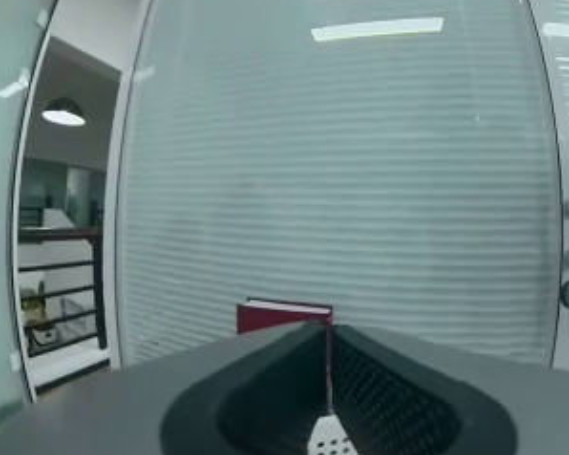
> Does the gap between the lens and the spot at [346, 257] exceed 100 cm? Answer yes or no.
no
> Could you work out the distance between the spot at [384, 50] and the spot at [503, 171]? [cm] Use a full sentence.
Going straight from the spot at [384, 50] to the spot at [503, 171] covers 37 cm.
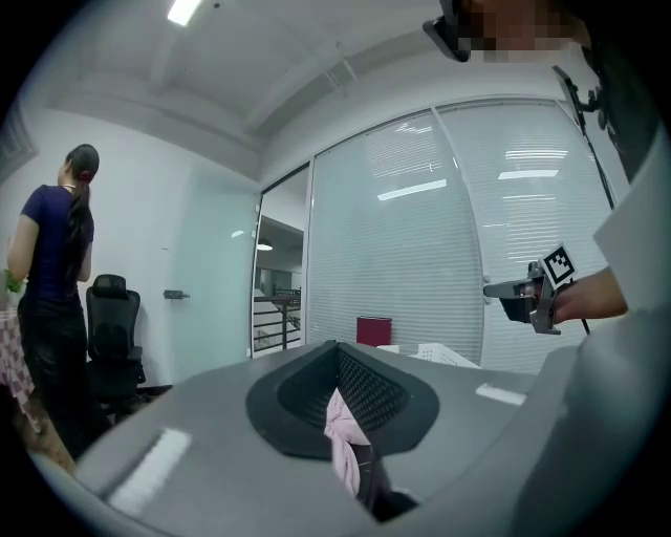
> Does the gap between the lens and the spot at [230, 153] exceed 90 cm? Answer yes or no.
yes
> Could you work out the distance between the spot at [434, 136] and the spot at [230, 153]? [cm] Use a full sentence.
Going straight from the spot at [434, 136] to the spot at [230, 153] covers 244 cm.
